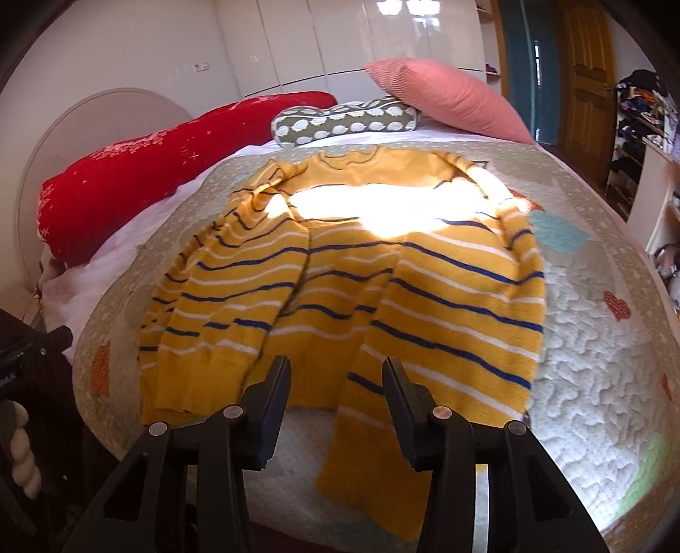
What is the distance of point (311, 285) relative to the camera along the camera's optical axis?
8.59 inches

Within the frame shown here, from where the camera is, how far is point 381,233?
0.822ft

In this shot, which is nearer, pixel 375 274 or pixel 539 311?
pixel 539 311

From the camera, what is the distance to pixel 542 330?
13.5 cm

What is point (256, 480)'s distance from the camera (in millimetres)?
137

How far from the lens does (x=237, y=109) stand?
2.258 ft

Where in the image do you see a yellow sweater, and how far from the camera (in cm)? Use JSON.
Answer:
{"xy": [425, 297], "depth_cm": 18.6}

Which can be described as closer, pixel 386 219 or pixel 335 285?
pixel 335 285

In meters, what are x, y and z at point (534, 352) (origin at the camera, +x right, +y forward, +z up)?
(0.130, 0.130, -0.039)

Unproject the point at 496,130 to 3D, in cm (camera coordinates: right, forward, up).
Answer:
(41.8, 48.2, 42.0)

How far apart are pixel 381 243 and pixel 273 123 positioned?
601mm

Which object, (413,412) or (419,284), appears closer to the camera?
(413,412)

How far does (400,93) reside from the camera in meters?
0.49

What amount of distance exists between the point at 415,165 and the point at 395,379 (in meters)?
0.38

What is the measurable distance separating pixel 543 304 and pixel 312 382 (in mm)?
173

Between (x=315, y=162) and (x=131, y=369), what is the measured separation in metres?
0.45

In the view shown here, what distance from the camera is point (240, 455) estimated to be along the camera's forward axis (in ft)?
0.20

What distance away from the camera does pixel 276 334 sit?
187 millimetres
